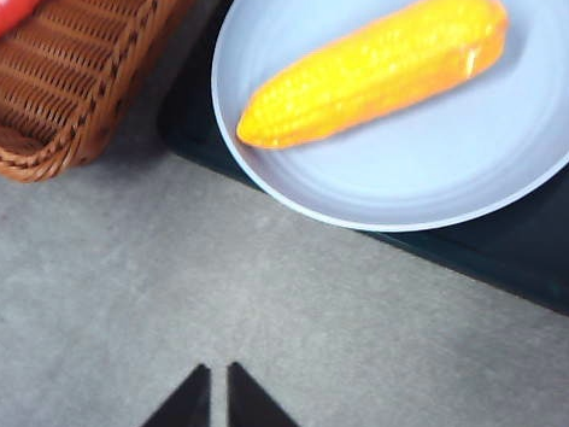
Q: Does the corn near (x=421, y=51) measure less than 31mm from side to side? Return JSON.
A: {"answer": false}
Q: i need the depth for the plate near (x=445, y=161)
Use mm. Return JSON.
A: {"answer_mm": 280}
Q: What's the depth of the corn near (x=421, y=51) in this frame (mm)? Return JSON.
A: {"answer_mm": 255}
